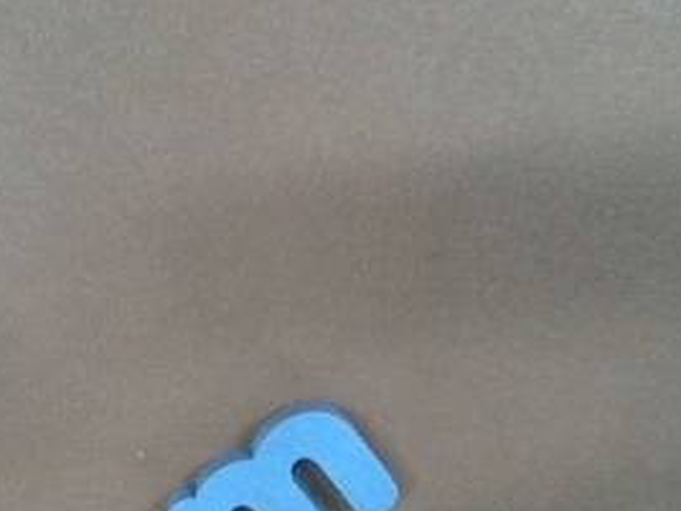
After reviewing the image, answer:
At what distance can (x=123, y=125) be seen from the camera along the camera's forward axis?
166 millimetres

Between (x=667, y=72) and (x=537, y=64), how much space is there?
0.02 metres

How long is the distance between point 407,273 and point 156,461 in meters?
0.06

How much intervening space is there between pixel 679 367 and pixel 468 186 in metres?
0.05

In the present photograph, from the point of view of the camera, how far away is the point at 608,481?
18.2 cm

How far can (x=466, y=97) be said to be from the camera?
172 mm

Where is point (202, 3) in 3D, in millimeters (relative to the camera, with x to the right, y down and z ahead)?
(-23, -42, 166)

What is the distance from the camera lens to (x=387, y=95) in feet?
0.56

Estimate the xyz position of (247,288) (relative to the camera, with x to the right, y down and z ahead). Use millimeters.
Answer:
(-16, 6, 171)

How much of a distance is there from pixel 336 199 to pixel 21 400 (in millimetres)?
66

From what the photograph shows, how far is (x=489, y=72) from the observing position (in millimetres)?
172

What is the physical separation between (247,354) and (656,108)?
0.264 ft

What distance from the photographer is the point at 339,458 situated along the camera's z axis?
168 millimetres

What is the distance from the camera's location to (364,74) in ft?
0.56

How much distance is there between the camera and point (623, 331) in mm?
180

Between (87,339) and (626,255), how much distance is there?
9.4 centimetres

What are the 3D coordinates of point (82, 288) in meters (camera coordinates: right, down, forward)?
(-0.045, 0.006, 0.167)

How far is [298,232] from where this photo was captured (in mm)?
171
